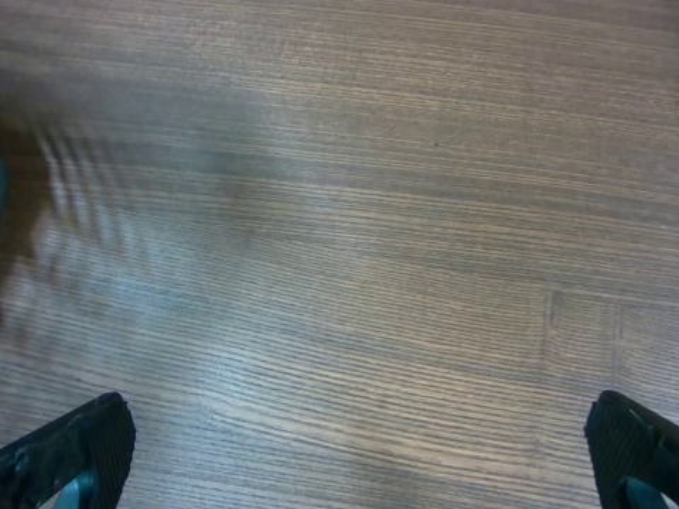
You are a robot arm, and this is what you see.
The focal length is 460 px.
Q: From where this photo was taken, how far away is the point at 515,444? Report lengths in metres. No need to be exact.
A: 0.22
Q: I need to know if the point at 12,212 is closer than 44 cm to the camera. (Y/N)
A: Y.
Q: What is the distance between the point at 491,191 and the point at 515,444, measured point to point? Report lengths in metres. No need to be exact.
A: 0.13
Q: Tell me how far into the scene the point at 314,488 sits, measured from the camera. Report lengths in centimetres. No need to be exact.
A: 22
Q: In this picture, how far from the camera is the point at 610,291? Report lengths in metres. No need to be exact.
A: 0.24
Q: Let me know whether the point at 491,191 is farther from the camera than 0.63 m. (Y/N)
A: N.
